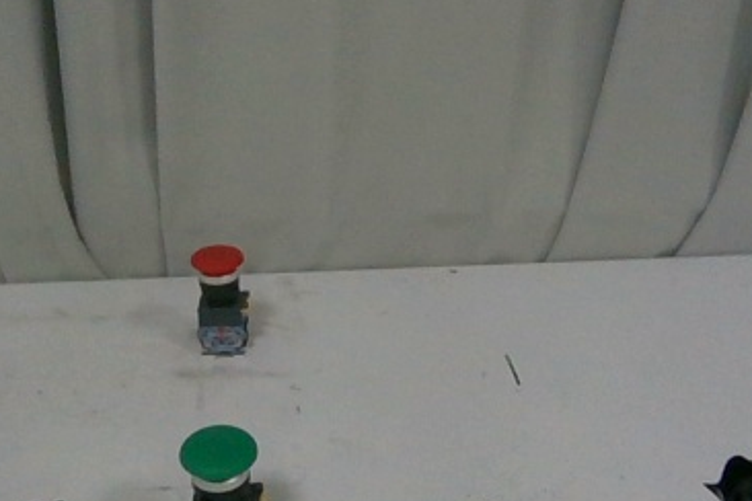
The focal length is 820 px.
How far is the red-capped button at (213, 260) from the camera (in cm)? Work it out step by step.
Actual size ~ 3.7 cm
Edge pixels: (192, 260), (243, 260)
Apparent size = 243 - 192 = 51 px
Depth = focal length * actual size / apparent size = 820 * 3.7 / 51 = 59.5 cm
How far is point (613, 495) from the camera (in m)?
0.472
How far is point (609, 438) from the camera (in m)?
0.516
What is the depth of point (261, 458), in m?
0.509
